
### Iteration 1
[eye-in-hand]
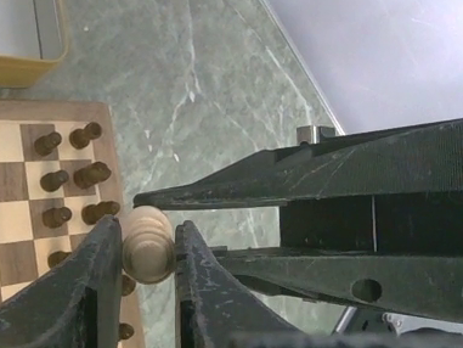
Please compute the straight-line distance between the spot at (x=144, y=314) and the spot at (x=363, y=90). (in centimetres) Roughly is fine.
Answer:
45 cm

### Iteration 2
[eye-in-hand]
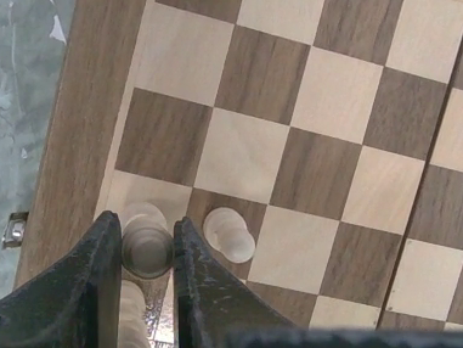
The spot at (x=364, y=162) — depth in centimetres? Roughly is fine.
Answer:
21 cm

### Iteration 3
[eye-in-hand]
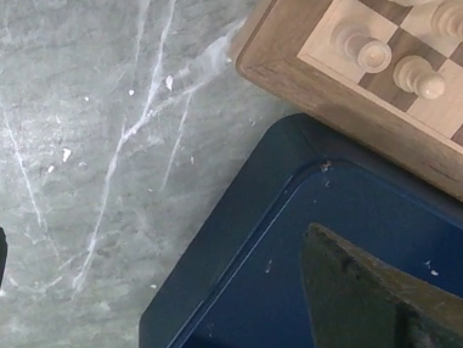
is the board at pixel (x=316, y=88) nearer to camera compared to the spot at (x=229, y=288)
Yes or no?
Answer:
yes

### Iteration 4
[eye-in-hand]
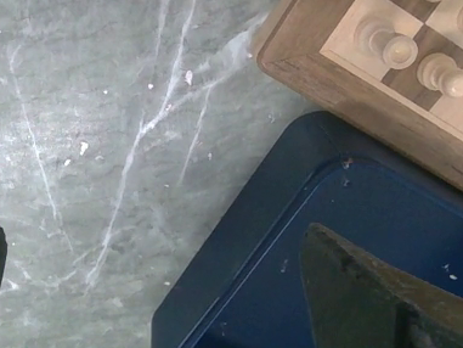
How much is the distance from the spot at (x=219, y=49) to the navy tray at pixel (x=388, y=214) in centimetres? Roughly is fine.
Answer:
14 cm
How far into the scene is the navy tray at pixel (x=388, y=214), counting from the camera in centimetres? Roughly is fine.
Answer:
32 cm
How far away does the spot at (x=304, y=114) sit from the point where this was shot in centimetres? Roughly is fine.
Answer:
28 cm
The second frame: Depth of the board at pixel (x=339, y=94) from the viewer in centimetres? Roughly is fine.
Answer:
20 cm
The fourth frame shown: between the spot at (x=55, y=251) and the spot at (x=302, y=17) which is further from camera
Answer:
the spot at (x=55, y=251)
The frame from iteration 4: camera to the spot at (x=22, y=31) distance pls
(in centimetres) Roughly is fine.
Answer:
24 cm
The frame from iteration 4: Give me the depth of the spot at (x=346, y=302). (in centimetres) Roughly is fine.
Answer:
11 cm
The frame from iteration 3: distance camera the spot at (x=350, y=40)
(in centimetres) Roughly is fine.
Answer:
23 cm
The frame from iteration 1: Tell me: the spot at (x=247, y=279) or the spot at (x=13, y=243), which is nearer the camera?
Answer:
the spot at (x=247, y=279)
